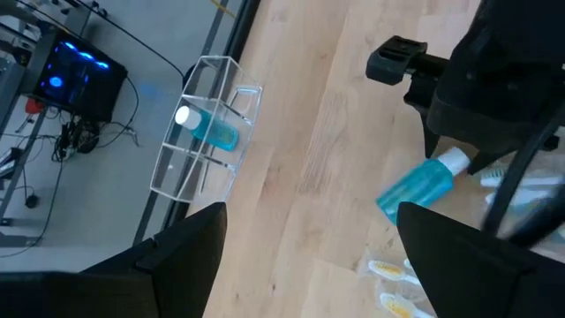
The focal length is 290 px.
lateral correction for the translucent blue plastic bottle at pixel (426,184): right
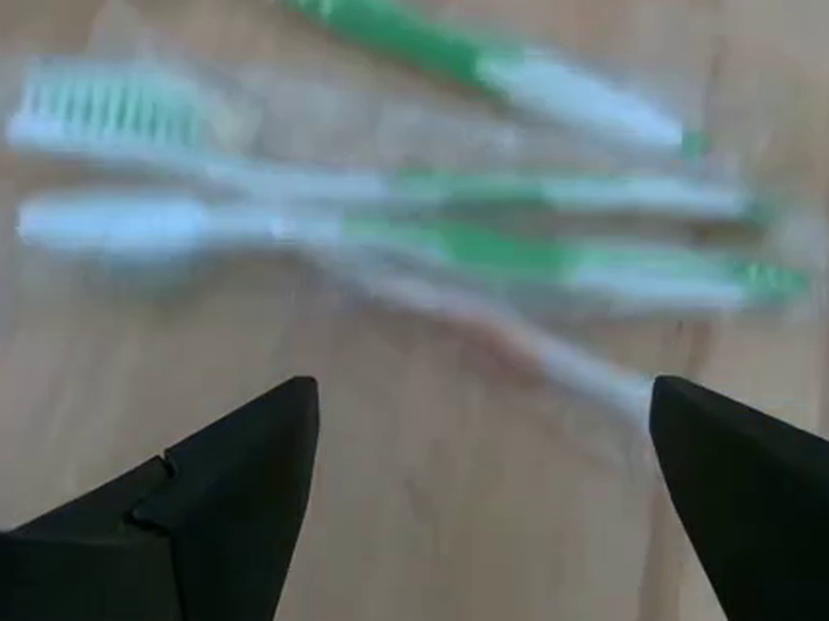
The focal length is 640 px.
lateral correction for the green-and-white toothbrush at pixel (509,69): right
